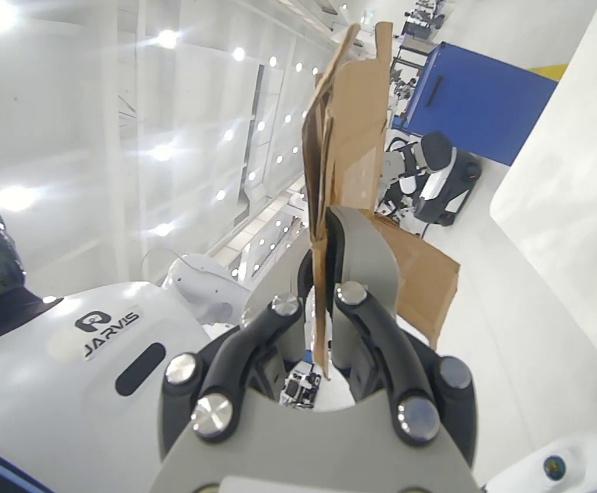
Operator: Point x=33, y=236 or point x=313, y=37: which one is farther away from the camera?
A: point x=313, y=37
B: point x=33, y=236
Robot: A
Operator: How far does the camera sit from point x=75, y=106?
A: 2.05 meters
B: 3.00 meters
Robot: B
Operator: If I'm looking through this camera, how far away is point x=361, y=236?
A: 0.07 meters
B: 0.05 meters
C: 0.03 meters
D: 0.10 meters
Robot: D
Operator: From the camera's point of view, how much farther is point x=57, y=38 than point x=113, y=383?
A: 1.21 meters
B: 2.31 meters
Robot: B
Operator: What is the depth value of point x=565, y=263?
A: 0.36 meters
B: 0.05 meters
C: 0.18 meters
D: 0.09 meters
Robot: A
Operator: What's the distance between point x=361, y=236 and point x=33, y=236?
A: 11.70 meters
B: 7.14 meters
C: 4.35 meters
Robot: C
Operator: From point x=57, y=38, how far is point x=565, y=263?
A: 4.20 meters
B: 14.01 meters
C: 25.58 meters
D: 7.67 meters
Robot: A
